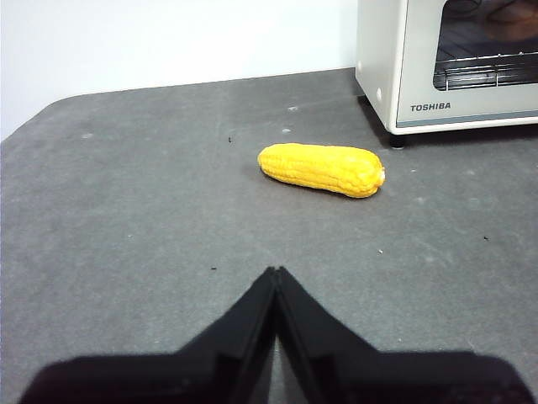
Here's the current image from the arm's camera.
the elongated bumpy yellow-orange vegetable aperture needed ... 4.1 centimeters.
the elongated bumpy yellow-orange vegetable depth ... 34.3 centimeters.
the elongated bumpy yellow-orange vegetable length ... 13.1 centimeters.
